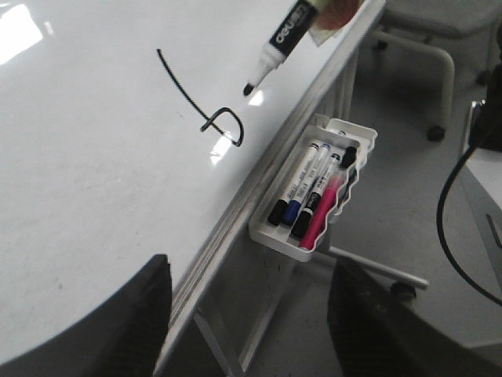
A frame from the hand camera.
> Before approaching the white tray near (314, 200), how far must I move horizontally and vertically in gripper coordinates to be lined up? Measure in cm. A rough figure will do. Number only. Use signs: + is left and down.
(-8, 13)
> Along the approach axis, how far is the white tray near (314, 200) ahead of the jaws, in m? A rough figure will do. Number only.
0.35
